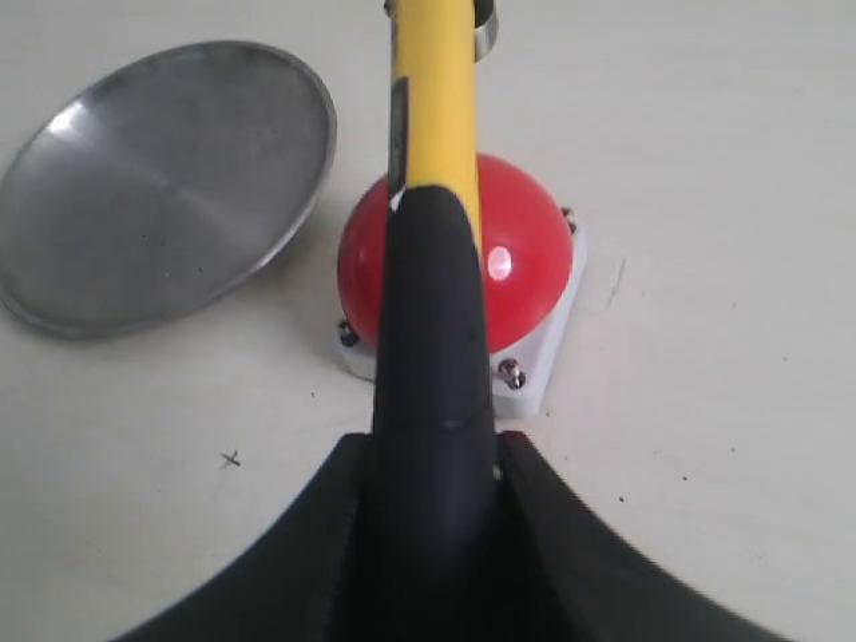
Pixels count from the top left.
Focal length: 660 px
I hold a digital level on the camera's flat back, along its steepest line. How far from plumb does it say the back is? 58°
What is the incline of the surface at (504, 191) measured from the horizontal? 30°
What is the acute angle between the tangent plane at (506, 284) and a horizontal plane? 46°
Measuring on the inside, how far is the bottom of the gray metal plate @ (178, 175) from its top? 1.5 cm
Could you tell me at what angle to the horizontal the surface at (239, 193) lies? 4°
